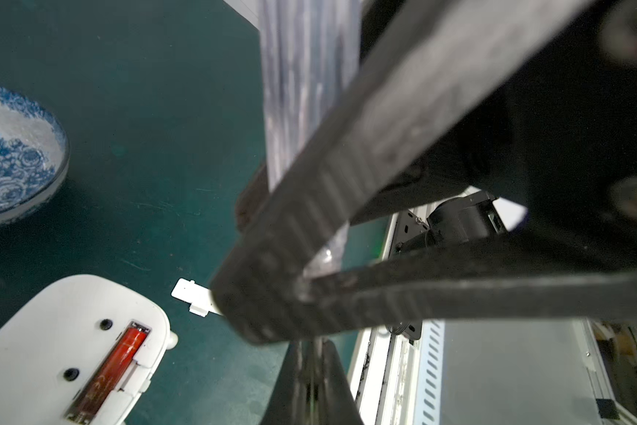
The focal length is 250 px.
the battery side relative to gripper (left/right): left
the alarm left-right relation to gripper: left
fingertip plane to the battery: 0.044 metres
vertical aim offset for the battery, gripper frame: down by 0.075 metres
